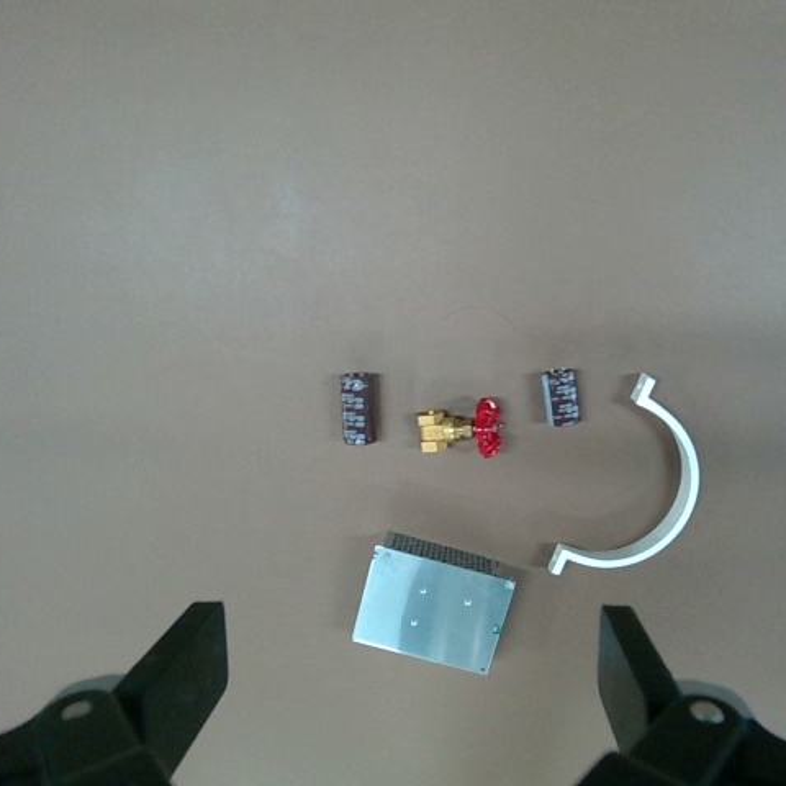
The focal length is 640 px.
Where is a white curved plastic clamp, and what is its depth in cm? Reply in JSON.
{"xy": [619, 557], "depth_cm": 58.1}
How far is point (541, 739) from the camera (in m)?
0.64
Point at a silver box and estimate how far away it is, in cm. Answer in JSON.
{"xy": [434, 605], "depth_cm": 57.6}
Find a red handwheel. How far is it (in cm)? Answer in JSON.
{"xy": [488, 424], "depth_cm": 54.2}
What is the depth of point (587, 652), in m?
0.62
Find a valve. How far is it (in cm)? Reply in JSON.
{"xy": [441, 429], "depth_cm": 55.7}
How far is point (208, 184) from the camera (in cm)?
55.3
